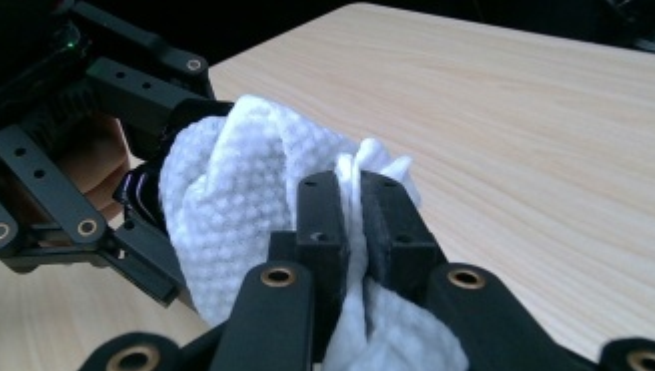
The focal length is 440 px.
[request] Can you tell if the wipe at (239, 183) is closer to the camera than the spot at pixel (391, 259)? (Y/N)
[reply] N
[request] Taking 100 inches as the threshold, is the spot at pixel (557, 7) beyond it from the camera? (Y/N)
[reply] N
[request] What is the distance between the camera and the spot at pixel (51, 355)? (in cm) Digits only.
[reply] 24.7
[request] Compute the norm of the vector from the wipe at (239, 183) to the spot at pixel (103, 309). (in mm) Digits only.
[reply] 223
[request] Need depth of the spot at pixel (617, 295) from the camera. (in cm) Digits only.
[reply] 22.6
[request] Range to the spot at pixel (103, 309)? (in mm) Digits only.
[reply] 268
